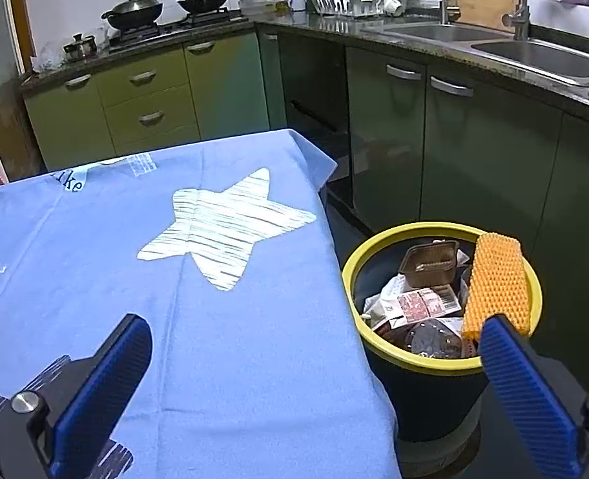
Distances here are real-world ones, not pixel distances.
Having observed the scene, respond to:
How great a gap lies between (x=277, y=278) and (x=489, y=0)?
4.373 feet

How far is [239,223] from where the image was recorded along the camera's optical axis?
0.485 m

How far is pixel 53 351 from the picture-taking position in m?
0.340

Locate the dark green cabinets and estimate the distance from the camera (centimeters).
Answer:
[500, 166], 79.2 centimeters

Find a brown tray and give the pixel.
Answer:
[429, 263]

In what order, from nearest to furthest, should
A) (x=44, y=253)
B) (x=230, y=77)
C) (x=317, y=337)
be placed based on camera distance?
(x=317, y=337) < (x=44, y=253) < (x=230, y=77)

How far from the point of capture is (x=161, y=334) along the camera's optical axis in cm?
35.2

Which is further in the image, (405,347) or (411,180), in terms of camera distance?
(411,180)

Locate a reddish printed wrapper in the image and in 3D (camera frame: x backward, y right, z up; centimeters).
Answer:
[425,305], at (-42.5, 14.6, -7.5)

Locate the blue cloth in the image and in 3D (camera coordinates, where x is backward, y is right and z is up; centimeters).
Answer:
(164, 302), at (-38.7, -13.2, -6.5)

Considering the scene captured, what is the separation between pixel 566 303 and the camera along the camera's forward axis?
2.398ft

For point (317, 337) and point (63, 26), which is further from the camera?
point (63, 26)

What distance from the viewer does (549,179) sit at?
67.3cm

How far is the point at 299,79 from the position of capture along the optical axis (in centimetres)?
161.7

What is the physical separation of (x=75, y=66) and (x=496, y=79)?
181.2 centimetres

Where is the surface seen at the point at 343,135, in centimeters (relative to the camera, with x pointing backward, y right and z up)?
(-144.1, 18.1, 38.7)

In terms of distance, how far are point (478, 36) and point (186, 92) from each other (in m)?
1.433

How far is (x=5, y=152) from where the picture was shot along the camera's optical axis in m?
1.281

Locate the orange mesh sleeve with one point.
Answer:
[496,282]

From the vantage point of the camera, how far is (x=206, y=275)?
41.5cm

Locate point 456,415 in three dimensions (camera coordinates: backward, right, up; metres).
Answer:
(-0.472, 0.216, -0.245)

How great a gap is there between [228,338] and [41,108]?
1.878m

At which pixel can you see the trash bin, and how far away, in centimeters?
(438, 405), 43.1 centimeters
